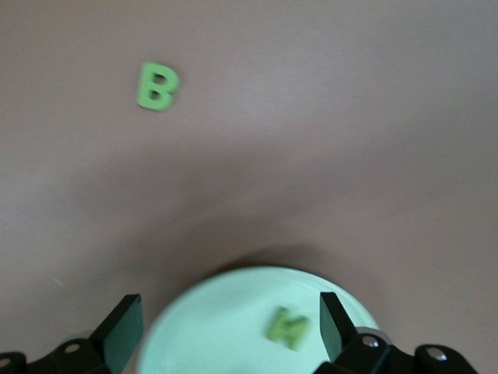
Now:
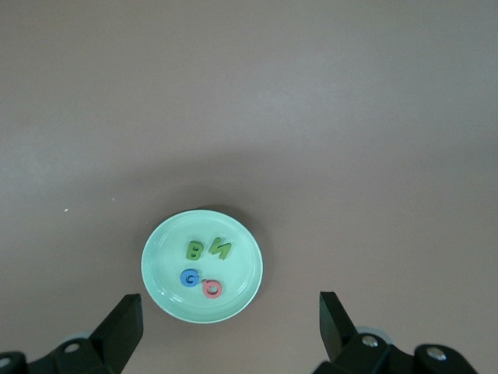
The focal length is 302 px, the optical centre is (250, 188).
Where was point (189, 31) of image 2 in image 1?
out of view
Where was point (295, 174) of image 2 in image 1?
[412, 156]
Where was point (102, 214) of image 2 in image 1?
[45, 316]
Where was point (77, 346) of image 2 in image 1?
on the gripper
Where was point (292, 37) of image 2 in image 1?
out of view
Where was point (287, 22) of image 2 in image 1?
out of view
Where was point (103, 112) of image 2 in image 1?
out of view
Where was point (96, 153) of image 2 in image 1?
[0, 199]
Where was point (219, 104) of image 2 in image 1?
[231, 40]
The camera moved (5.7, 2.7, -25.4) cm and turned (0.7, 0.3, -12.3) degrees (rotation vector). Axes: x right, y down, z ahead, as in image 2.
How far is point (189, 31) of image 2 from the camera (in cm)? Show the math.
Match in image 1: out of view, so can't triangulate
Depth ~ 45.3 cm
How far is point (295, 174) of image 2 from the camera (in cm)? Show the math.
Match in image 1: (412, 156)
Lens distortion: small
Without the rotation = (412, 156) rotated by (-0.7, -0.3, 12.3) degrees = (413, 195)
Shift in x = 413 - 295 = 118 px
Pixels from centre = 413 - 250 = 163 px
Depth = (focal length * move right - pixels from centre * move ahead) / shift = (302 * 5.7 - 163 * (-25.4)) / 118 = (1721.4 - (-4140.2)) / 118 = 5861.6 / 118 = 49.7 cm
